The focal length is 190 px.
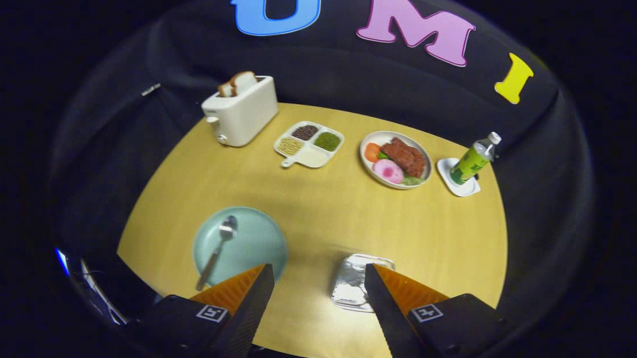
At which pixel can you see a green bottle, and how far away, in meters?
(473,160), 0.334 meters

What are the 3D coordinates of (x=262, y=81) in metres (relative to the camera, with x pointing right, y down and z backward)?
(-0.160, -0.326, -0.458)

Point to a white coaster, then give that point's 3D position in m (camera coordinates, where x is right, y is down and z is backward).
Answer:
(462,190), at (0.388, 0.024, -0.398)

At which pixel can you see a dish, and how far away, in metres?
(397, 160), 0.434 metres

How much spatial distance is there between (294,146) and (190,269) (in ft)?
1.417

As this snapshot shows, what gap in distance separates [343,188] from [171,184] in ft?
1.619

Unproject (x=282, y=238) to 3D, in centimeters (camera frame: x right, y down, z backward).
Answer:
(-6.6, 12.4, -32.5)

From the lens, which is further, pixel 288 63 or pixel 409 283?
pixel 288 63

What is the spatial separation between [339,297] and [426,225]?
0.251 metres

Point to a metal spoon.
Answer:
[217, 250]

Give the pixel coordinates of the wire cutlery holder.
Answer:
(355, 280)

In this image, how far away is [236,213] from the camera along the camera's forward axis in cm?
36.3

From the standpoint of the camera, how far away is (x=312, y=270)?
305mm

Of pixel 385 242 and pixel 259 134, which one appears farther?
pixel 259 134

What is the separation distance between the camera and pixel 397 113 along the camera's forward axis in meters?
0.587

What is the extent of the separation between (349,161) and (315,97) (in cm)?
33.5

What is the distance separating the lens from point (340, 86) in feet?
1.810

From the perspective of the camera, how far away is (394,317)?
0.067 metres

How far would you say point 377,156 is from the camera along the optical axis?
46.7 centimetres

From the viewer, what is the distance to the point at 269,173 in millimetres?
453

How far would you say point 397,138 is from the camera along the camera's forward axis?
49.4 centimetres

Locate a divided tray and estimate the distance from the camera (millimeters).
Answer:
[308,146], 490 millimeters

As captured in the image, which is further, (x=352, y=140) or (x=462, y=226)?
(x=352, y=140)
